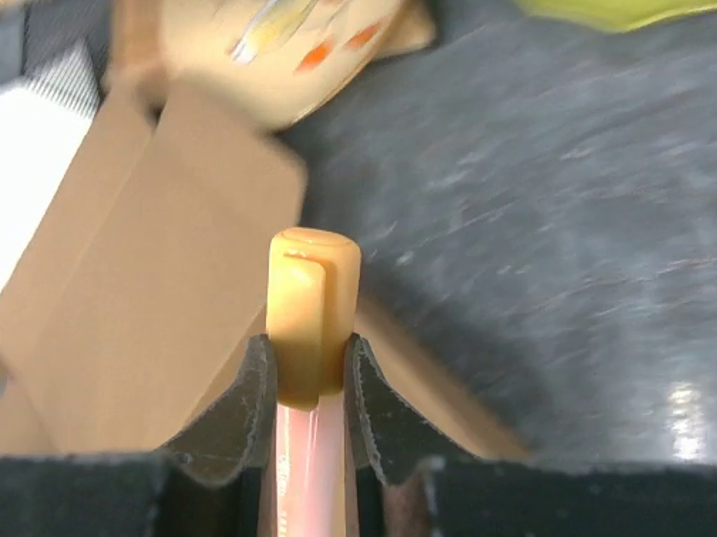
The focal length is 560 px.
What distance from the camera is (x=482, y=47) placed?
1.186 feet

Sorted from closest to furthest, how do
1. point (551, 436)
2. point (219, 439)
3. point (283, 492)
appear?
point (219, 439)
point (283, 492)
point (551, 436)

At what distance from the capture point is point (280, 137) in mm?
415

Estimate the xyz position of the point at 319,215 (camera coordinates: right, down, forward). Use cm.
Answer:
(-2.8, -3.8, 39.7)

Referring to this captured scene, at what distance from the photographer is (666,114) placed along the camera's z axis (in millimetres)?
319

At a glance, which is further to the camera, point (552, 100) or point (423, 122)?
point (423, 122)

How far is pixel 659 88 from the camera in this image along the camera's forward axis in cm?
32.1

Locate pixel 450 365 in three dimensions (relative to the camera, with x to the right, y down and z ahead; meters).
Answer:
(0.057, 0.061, 0.354)

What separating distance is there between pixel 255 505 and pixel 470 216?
0.30 m

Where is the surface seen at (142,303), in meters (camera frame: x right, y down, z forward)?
(-0.159, 0.026, 0.400)

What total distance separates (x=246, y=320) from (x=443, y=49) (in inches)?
8.64

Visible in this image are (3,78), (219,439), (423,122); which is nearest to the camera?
(219,439)

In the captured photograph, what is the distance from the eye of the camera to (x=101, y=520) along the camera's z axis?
3.2 cm

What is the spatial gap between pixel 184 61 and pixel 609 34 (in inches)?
11.32

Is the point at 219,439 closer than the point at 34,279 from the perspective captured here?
Yes

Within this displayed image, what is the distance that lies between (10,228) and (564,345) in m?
0.49

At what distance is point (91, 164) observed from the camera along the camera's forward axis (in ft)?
1.46

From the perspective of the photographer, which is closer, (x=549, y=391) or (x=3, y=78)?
(x=549, y=391)

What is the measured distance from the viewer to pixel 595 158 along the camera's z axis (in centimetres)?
33.1

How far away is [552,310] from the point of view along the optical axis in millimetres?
334

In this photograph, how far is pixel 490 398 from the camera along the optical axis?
1.126 ft

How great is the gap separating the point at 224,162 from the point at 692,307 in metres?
0.29

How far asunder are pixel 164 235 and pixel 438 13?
244 mm
